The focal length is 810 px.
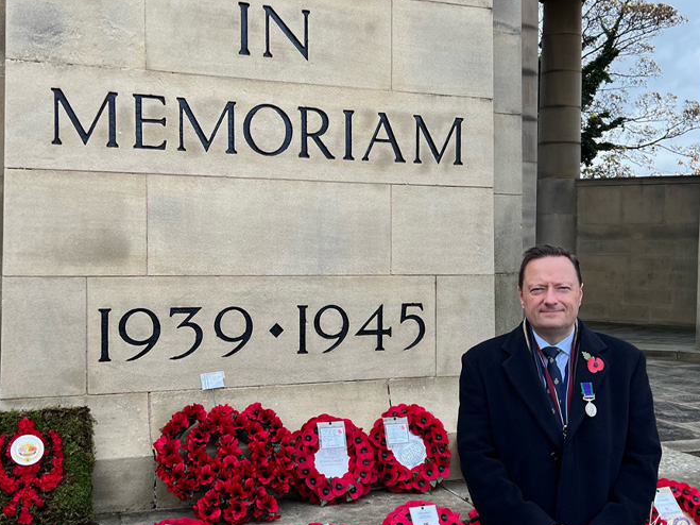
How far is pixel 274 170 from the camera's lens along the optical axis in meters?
5.37

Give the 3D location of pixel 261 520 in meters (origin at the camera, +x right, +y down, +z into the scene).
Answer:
(-0.50, 1.48, 4.66)

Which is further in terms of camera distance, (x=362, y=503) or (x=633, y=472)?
(x=362, y=503)

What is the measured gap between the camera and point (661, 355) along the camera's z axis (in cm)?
1335

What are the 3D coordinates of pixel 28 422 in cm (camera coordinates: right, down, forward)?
(-180, 90, 461)

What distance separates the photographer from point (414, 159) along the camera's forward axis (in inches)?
223

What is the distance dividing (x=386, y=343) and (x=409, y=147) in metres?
1.38

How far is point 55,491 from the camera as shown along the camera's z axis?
4.51 m

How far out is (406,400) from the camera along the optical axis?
564cm

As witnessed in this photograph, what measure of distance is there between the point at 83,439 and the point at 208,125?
6.75 ft

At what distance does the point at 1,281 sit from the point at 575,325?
374cm

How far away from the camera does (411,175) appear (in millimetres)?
5660

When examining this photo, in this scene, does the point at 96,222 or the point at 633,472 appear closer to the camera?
the point at 633,472

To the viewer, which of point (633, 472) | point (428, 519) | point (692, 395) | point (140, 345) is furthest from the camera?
point (692, 395)

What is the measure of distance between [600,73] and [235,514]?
2598 cm

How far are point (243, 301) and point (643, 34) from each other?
26.2 m

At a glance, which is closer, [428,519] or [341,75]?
[428,519]

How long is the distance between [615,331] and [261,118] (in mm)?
12714

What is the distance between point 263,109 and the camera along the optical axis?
5.36m

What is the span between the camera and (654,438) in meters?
3.01

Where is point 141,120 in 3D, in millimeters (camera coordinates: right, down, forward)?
(-1292, -881, 5083)

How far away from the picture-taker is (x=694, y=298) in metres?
16.6

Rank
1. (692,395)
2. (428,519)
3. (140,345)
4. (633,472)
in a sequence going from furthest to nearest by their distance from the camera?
1. (692,395)
2. (140,345)
3. (428,519)
4. (633,472)
